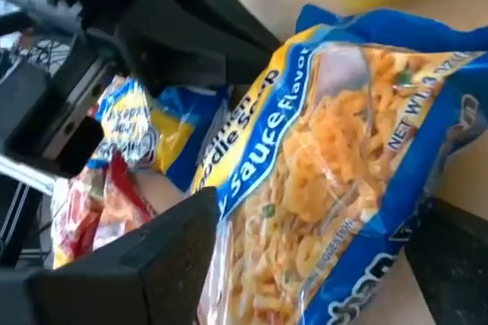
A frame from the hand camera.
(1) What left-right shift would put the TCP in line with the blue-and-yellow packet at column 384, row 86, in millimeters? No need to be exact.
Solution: Right 18 mm
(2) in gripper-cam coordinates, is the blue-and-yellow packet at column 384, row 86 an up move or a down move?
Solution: Up
